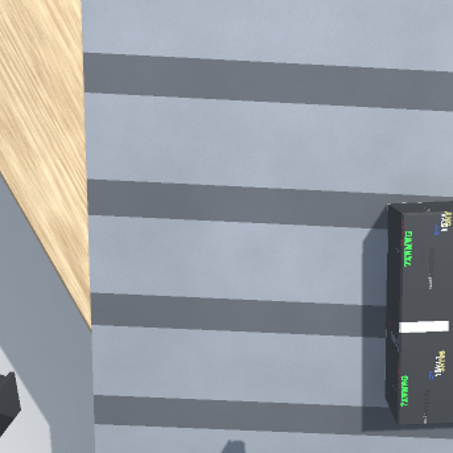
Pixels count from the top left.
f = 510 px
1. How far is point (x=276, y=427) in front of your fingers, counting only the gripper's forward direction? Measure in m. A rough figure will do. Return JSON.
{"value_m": 0.12}
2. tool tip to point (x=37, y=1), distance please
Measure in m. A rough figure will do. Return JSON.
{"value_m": 0.18}
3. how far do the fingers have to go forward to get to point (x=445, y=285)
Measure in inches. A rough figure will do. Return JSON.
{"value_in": 4}
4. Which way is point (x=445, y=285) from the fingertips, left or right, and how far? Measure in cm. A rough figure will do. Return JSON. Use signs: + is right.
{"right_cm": 7}
